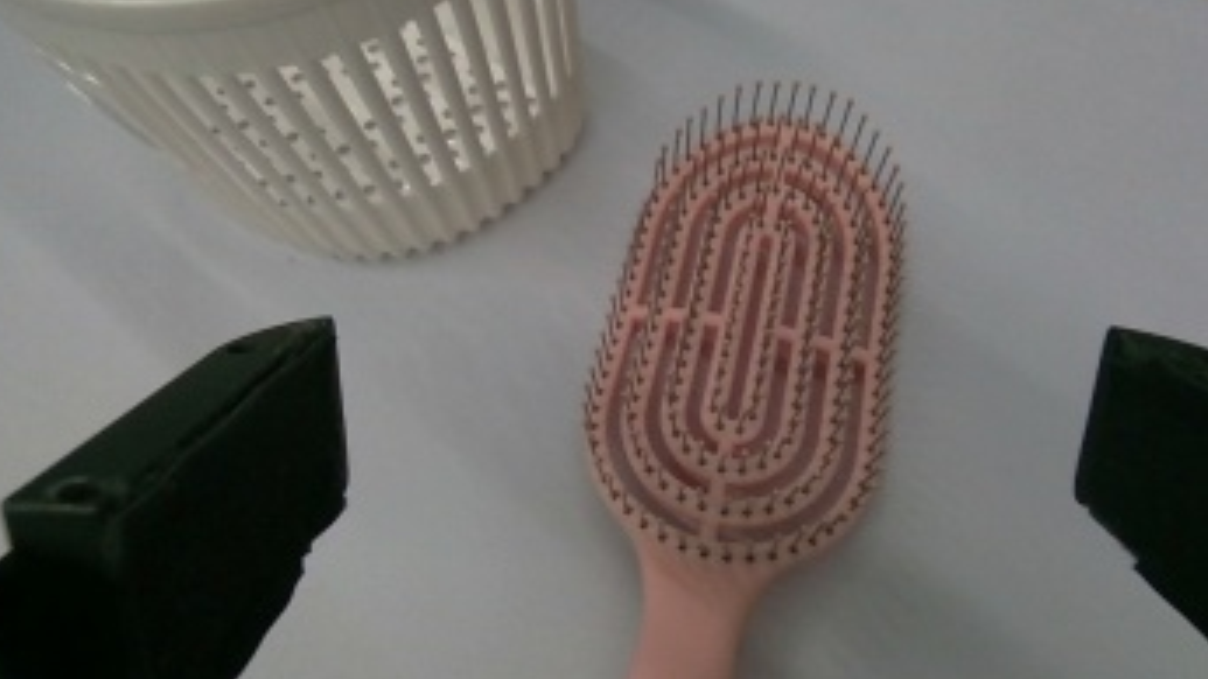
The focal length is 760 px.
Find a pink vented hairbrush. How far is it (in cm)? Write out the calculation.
Position in the image: (740, 383)
Opposite edges: (588, 382), (884, 413)
Span in pixels = sqrt((884 - 588)**2 + (413 - 382)**2) = 298 px
Actual span ~ 7.2 cm
Distance from the camera = focal length * actual span / span in pixels = 760 * 7.2 / 298 = 18.4 cm
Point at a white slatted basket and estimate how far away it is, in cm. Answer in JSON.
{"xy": [309, 19], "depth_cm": 13.8}
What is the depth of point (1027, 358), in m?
0.195
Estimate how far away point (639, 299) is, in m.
0.201
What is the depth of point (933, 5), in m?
0.252
